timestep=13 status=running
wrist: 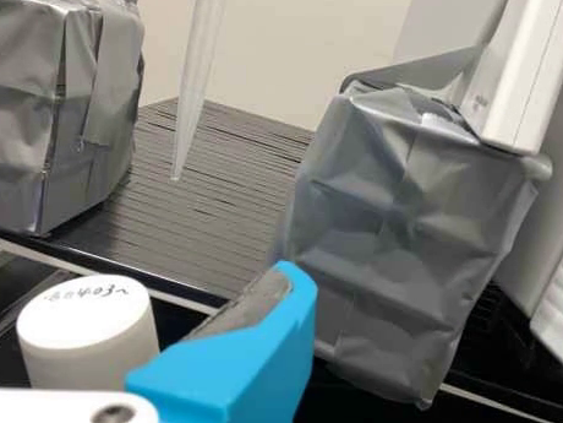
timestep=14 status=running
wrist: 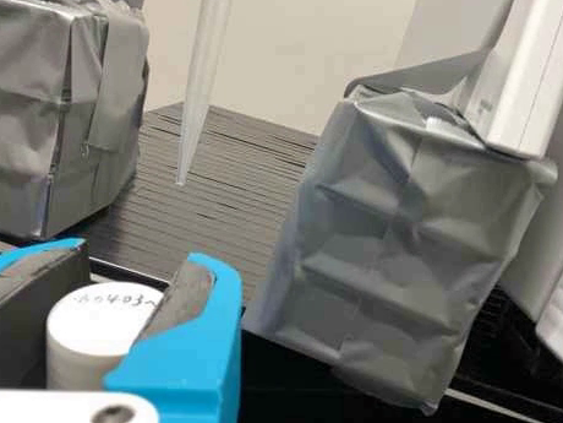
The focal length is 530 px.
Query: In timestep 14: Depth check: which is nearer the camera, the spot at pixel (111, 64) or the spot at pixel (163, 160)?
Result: The spot at pixel (111, 64)
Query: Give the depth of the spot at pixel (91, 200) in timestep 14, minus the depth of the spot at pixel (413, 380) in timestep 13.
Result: 3.0 in
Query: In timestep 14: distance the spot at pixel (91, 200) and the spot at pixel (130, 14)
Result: 4.7 in
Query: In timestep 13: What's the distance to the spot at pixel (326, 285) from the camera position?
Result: 8.8 in
